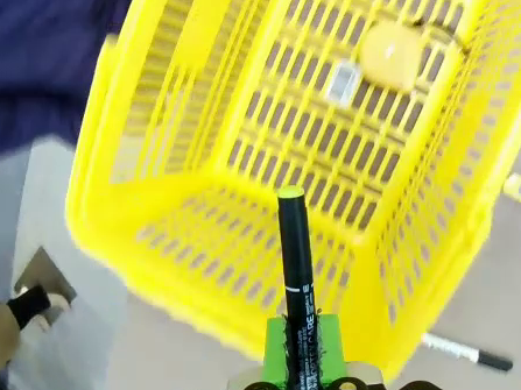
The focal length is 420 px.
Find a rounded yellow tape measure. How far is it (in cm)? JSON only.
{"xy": [391, 56], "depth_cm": 35.3}
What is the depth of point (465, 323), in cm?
42.3
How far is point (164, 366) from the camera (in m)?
0.54
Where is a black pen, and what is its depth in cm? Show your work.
Position in the image: (298, 306)
Edge pixels: (286, 328), (317, 326)
Apparent size = √((317 − 286)² + (328 − 326)²) = 31 px
Physical size ≈ 1.0 cm
Depth = focal length × physical size ÷ apparent size = 420 × 1.0 ÷ 31 = 13.5 cm
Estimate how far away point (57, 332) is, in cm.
180.8
